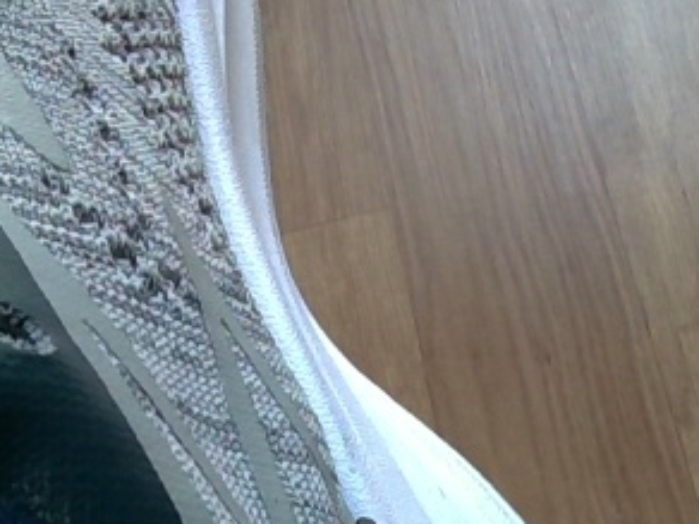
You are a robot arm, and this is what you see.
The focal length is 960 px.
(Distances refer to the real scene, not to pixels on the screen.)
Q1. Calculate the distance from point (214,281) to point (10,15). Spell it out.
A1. Four centimetres.

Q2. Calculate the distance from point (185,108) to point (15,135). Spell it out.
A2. Four centimetres.

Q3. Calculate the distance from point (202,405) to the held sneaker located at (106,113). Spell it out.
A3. Four centimetres.

